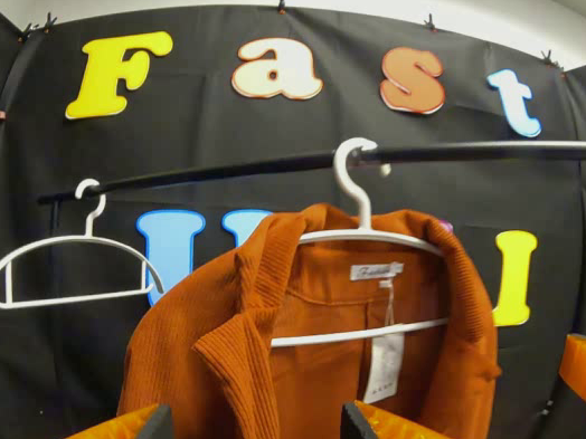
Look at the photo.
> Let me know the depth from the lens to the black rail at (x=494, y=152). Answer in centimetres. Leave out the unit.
28.4
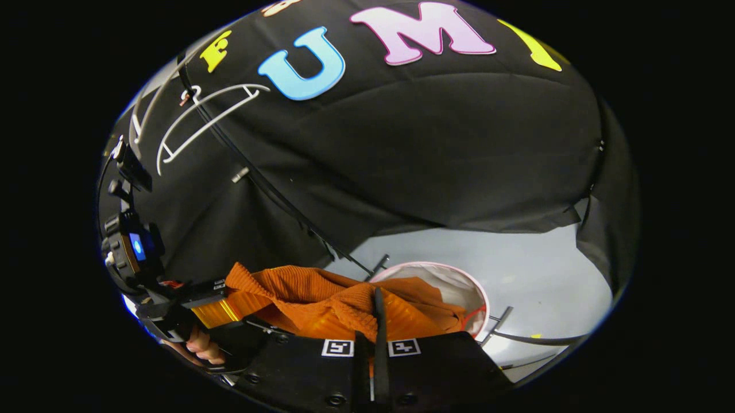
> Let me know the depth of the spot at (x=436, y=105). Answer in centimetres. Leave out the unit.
42.4
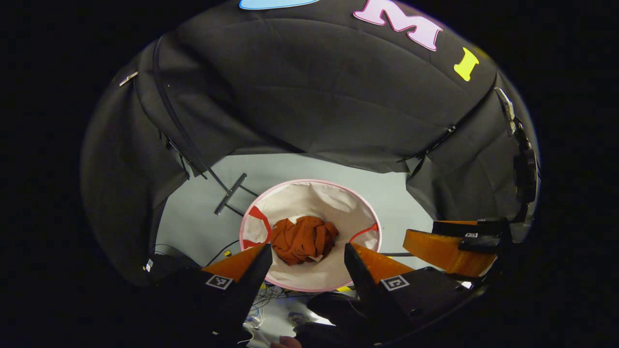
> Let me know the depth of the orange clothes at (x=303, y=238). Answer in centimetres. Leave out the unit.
51.1
